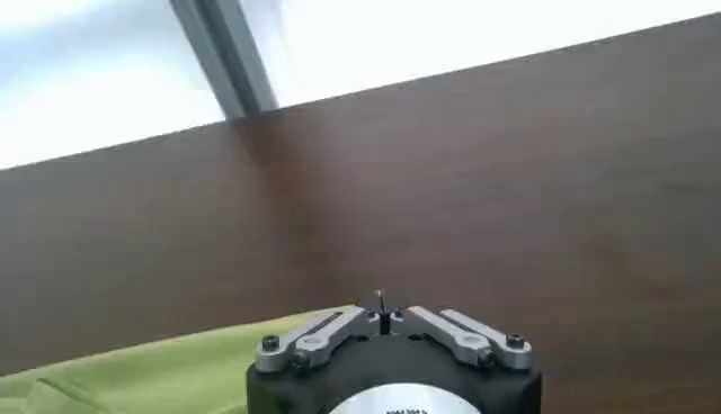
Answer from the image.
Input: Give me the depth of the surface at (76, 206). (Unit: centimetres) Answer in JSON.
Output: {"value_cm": 41.3}
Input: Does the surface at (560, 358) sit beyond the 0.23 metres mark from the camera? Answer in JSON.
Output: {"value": false}
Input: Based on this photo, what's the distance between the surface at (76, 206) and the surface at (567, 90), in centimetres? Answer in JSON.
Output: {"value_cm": 53.9}
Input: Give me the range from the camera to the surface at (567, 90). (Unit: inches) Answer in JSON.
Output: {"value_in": 14.6}
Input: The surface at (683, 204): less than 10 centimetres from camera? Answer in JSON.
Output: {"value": false}
